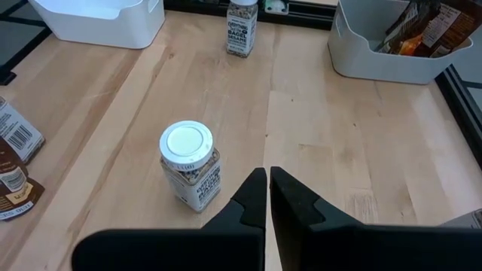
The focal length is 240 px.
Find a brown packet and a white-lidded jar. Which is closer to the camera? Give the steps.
Brown packet: pixel (402, 41), depth ≈ 40.8 cm
White-lidded jar: pixel (190, 153), depth ≈ 19.7 cm
Depths: 19.7 < 40.8
Closer: white-lidded jar
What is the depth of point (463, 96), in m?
0.390
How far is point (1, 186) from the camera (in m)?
0.231
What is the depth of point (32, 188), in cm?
26.0
